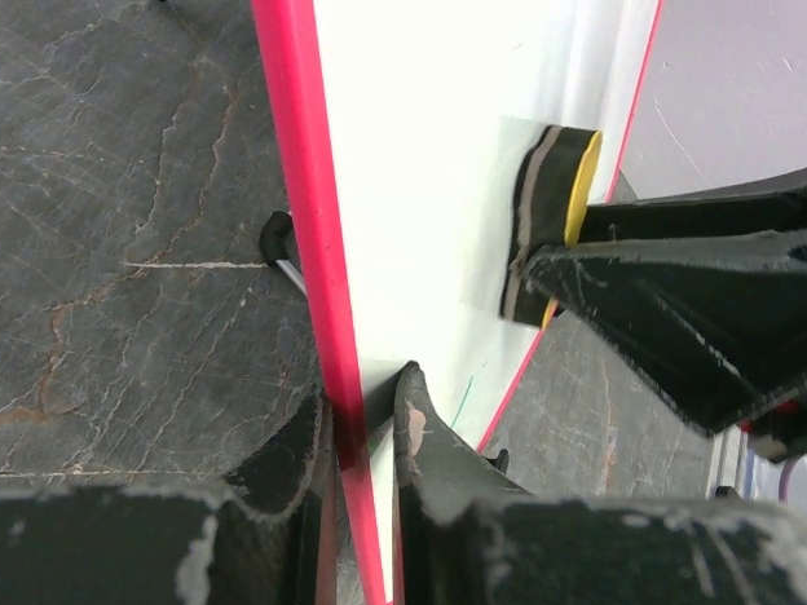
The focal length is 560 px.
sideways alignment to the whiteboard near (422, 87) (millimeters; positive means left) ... -11
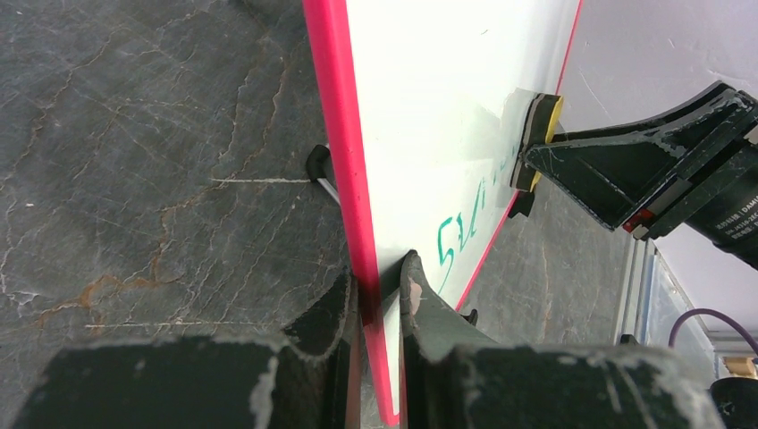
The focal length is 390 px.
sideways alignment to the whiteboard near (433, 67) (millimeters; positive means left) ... -16
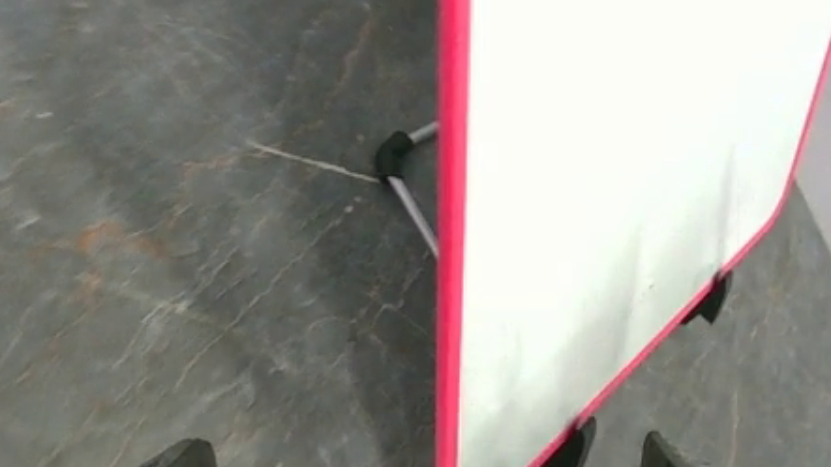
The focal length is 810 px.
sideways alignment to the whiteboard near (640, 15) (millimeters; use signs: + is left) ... -69
